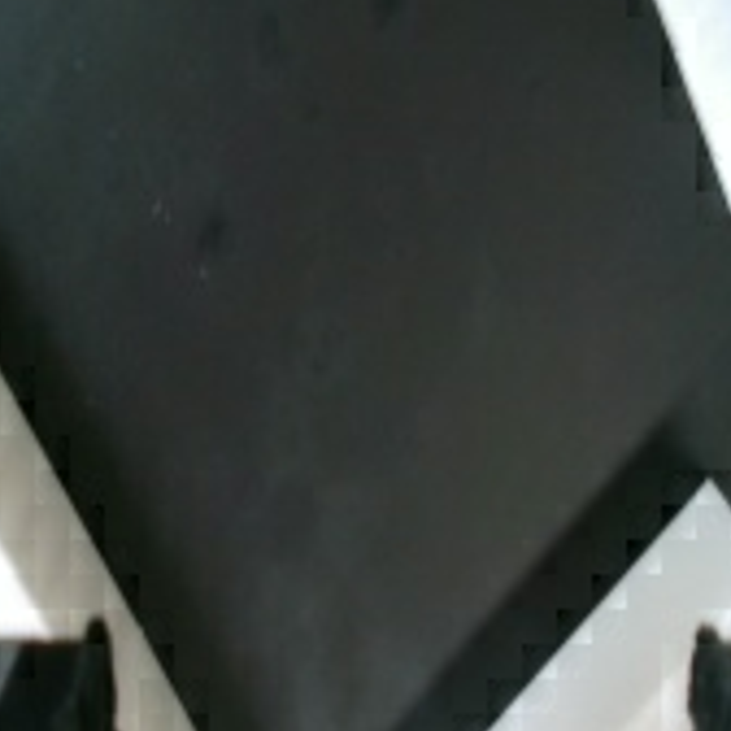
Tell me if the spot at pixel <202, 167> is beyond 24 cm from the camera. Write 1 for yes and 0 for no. 0
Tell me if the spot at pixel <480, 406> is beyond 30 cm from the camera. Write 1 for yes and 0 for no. 0
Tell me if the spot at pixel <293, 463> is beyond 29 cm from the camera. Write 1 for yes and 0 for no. 0
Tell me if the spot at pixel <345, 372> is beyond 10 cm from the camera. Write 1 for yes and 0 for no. 1
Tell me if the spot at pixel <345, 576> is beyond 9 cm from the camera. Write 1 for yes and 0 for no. 1
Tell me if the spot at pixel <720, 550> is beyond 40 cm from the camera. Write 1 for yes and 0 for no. 0
